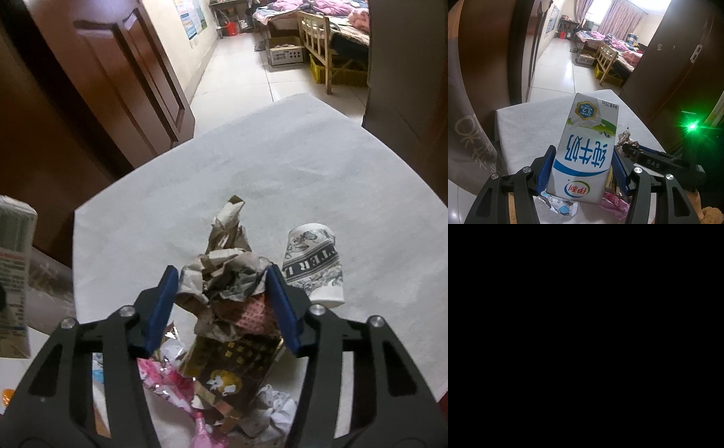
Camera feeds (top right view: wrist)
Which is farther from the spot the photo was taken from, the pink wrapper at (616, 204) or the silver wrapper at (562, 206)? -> The pink wrapper is the farther one.
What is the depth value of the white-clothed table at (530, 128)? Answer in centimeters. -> 28.1 centimeters, roughly.
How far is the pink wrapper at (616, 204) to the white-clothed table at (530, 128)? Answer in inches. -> About 11.2 inches, straight-line.
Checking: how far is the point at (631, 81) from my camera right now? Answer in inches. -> I'd say 41.5 inches.
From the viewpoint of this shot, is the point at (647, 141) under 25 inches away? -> yes
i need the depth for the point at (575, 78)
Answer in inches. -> The depth is 59.3 inches.
